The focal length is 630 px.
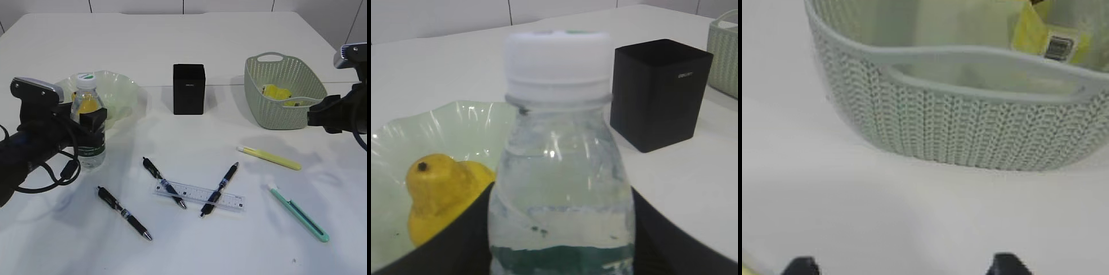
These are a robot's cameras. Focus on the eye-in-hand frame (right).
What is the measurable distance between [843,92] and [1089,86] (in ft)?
0.347

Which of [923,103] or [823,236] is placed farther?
[823,236]

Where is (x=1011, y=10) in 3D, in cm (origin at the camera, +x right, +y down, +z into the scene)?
(4.9, -7.2, 35.9)

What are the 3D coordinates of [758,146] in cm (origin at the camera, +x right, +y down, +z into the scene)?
(-8.3, 0.4, 30.9)

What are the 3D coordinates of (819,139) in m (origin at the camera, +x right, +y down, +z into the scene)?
(-0.053, 0.001, 0.312)

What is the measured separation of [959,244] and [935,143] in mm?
47

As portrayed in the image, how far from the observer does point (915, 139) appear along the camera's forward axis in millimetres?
287

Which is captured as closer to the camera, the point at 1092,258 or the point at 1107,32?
the point at 1092,258

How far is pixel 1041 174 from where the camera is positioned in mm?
307

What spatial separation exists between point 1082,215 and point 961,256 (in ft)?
0.199

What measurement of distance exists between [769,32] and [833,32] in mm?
130

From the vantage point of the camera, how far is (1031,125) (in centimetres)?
25.2

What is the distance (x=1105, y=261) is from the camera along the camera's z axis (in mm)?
283

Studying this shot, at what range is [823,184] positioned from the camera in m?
0.299

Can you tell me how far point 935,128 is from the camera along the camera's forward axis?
27.0 cm

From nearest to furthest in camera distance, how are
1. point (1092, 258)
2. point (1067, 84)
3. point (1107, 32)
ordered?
point (1067, 84) → point (1092, 258) → point (1107, 32)

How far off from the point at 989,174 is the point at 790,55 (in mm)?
127

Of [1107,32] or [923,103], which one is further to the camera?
[1107,32]

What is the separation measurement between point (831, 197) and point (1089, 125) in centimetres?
12.2

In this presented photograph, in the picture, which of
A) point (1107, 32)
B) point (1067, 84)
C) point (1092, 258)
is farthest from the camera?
point (1107, 32)

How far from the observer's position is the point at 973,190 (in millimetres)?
300

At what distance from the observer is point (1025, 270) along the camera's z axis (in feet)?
0.357

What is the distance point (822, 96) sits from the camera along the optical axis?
1.072 ft
